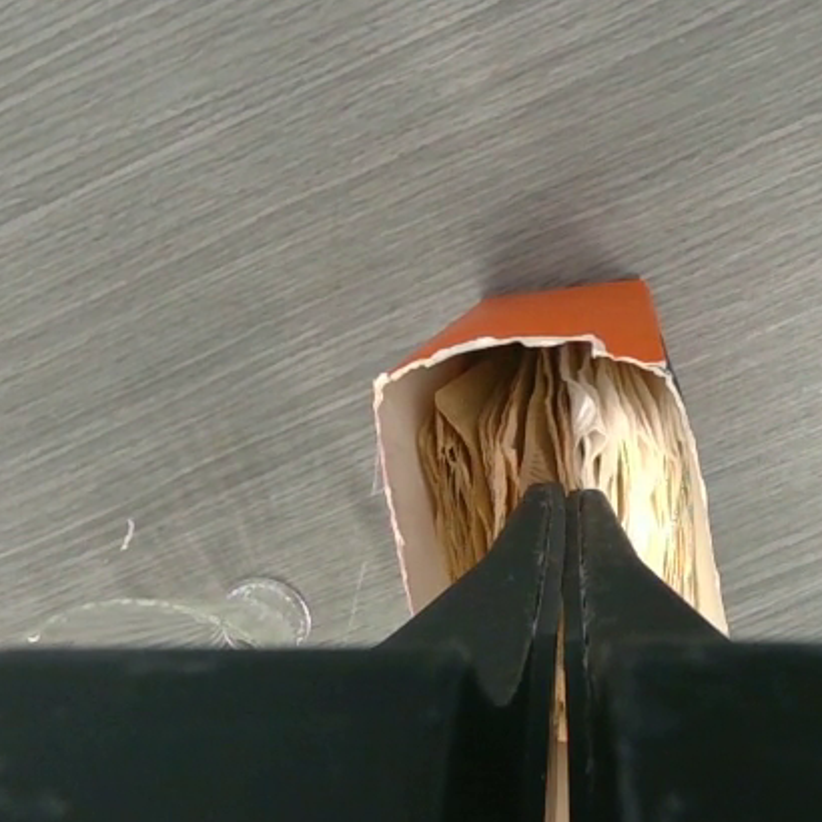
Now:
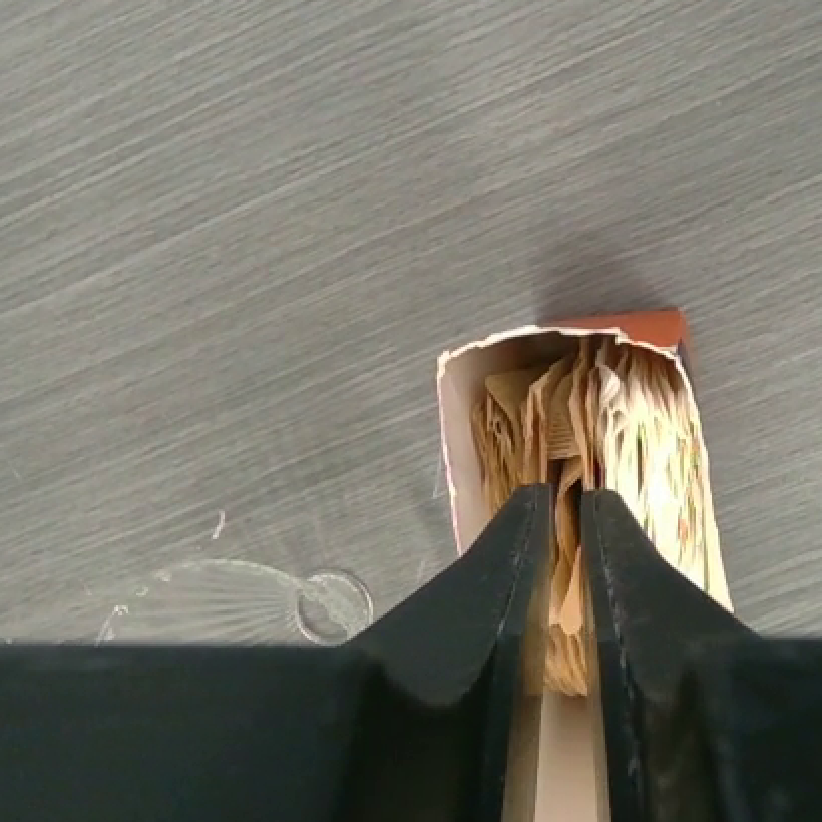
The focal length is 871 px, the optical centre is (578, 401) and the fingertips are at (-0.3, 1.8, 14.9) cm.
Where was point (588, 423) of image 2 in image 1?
[561, 448]
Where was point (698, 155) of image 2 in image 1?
[659, 101]
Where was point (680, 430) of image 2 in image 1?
[668, 450]
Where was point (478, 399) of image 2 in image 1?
[425, 421]
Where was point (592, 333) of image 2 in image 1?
[560, 342]
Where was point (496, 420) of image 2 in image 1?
[448, 445]
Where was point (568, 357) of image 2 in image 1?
[530, 368]
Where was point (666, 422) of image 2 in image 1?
[651, 441]
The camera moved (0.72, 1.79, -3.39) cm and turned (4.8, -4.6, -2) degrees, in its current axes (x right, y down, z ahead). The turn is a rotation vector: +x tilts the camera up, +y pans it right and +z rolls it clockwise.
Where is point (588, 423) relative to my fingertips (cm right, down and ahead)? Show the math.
Match in image 1: (561, 448)
Lens distortion: small
Corrected for the turn = (561, 448) rotated by (-4.8, 4.6, 2) degrees = (628, 522)
Disparity in y = 522 − 423 = 99 px
Pixels from centre = 522 − 401 = 121 px
Depth = (focal length × move down − pixels from centre × move ahead) ÷ disparity = (871 × 1.79 − 121 × (-3.39)) ÷ 99 = (1559.09 − (-410.19)) ÷ 99 = 1969.28 ÷ 99 = 19.9 cm
Right of the camera = (x − centre x) × depth ÷ focal length = (588 − 578) × 19.9 ÷ 871 = 0.2 cm
Down from the camera = (y − centre y) × depth ÷ focal length = (423 − 401) × 19.9 ÷ 871 = 0.5 cm
From the fingertips = (right, down, depth) − fingertips = (0.2, 0.5, 19.9) − (-0.3, 1.8, 14.9) = (0.5, -1.3, 5.0) cm
Between the fingers? no
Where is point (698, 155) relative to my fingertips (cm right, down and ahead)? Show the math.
Match in image 1: (659, 101)
Lens distortion: small
Corrected for the turn = (659, 101) rotated by (-4.8, 4.6, 2) degrees = (736, 182)
Disparity in x = 736 − 698 = 38 px
Pixels from centre = 736 − 578 = 158 px
Depth = (focal length × move right − pixels from centre × move ahead) ÷ disparity = (871 × 0.72 − 158 × (-3.39)) ÷ 38 = (627.12 − (-535.62)) ÷ 38 = 1162.74 ÷ 38 = 30.6 cm
Right of the camera = (x − centre x) × depth ÷ focal length = (698 − 578) × 30.6 ÷ 871 = 4.2 cm
Down from the camera = (y − centre y) × depth ÷ focal length = (155 − 401) × 30.6 ÷ 871 = -8.6 cm
From the fingertips = (right, down, depth) − fingertips = (4.2, -8.6, 30.6) − (-0.3, 1.8, 14.9) = (4.5, -10.4, 15.7) cm
Between the fingers? no
